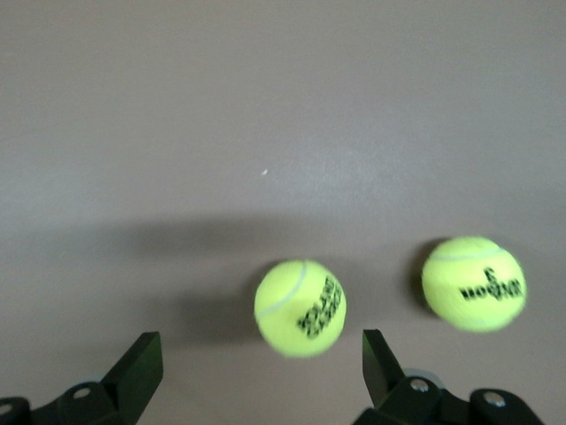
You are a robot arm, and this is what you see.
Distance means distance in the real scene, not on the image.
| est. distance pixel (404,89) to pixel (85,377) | 0.36 meters |
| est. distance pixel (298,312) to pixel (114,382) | 0.13 meters |
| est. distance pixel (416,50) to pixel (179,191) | 0.23 meters |
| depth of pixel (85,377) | 0.29 meters |
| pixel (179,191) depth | 0.28 meters |
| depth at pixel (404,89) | 0.28 meters |
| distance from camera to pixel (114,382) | 0.11 meters |
